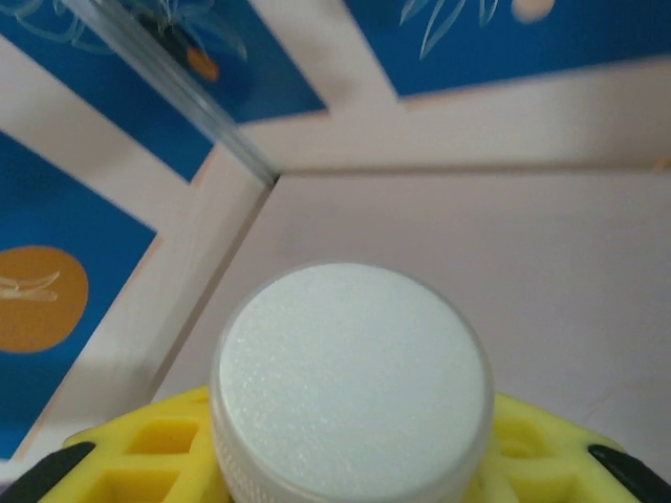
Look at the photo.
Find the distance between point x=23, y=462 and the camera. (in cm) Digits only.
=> 62.9
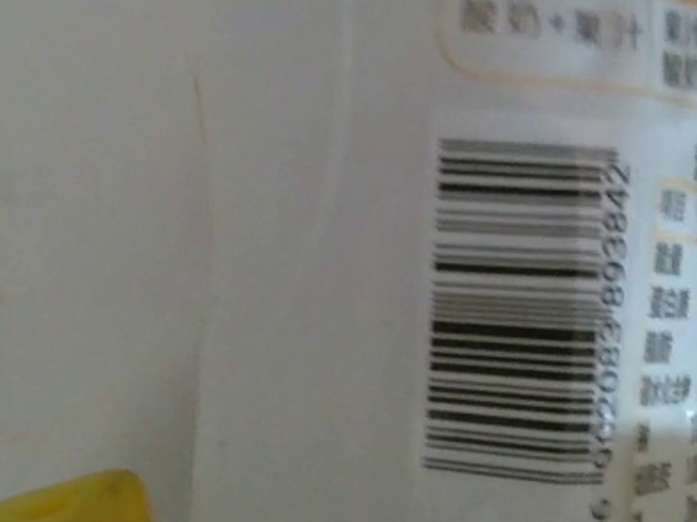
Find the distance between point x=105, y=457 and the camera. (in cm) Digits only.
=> 12.2
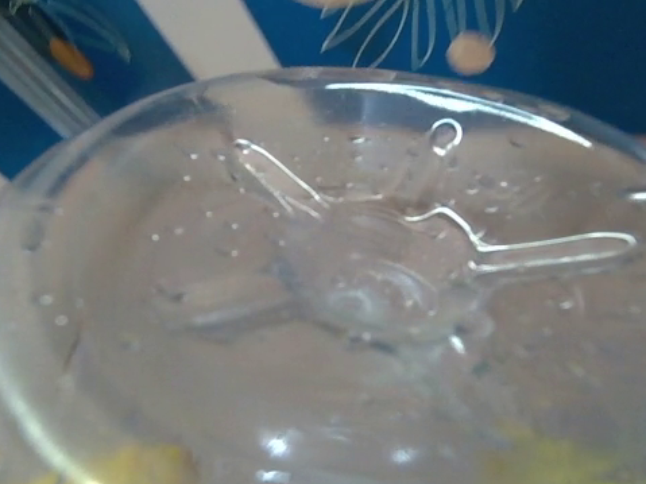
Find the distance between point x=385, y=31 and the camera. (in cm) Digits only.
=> 42.7
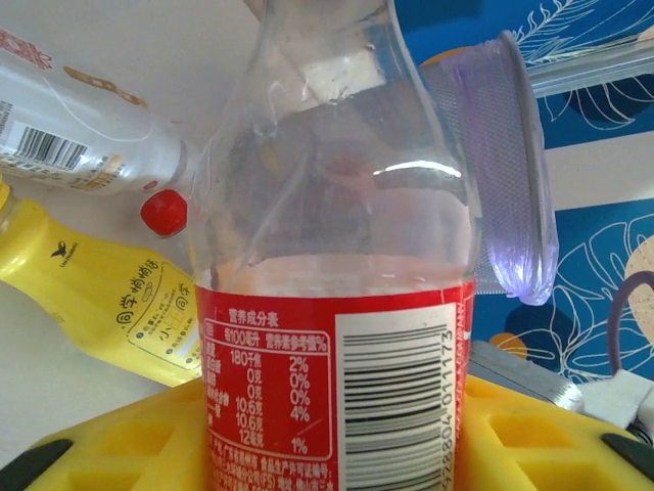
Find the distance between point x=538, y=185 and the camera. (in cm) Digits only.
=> 29.1
